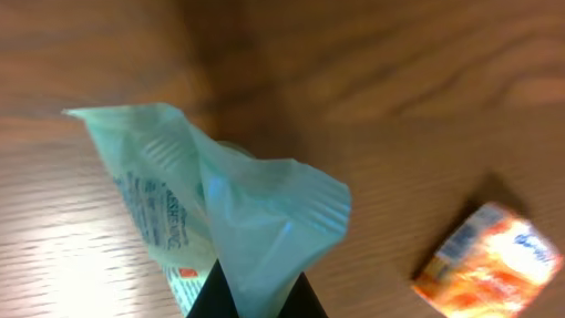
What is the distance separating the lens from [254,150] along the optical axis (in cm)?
19.4

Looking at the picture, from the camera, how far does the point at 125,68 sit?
16.5 cm

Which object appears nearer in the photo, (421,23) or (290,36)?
(290,36)

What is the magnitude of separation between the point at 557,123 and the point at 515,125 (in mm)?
34

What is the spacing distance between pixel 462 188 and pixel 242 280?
20.9 cm

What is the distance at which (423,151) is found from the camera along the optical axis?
0.225 meters

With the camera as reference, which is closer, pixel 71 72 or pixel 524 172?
pixel 71 72

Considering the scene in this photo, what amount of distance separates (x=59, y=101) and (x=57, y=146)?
0.022 meters

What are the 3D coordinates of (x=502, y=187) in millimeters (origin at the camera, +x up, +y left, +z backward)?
(-19, -145, -250)

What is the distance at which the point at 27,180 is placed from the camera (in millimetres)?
163

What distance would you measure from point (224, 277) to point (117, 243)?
132mm

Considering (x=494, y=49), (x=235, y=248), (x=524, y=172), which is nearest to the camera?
(x=235, y=248)

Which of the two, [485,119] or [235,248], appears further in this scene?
[485,119]

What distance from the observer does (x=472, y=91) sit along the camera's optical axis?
0.739 ft

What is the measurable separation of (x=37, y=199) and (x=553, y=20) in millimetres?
310

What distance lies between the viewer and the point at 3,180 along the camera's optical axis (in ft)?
0.525

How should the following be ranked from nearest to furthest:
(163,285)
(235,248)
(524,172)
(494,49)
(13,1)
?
1. (235,248)
2. (13,1)
3. (163,285)
4. (494,49)
5. (524,172)

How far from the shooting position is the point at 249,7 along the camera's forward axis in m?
0.175

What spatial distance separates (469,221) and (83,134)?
0.760 ft

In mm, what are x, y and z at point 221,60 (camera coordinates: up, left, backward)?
(50, 31, -177)

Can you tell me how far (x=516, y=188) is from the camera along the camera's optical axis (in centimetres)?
25.4

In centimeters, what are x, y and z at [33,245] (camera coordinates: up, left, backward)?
(-4.4, 12.6, -17.1)

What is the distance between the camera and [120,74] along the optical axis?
0.165m
